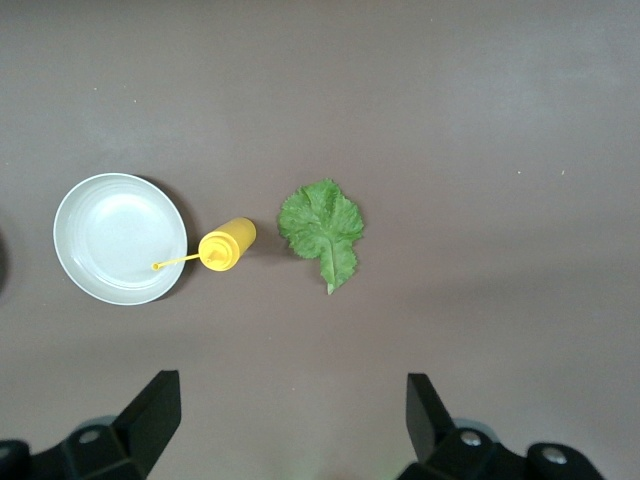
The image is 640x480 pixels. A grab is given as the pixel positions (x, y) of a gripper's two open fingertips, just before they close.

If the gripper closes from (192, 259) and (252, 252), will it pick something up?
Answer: Yes

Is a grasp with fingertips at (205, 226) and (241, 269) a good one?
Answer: Yes

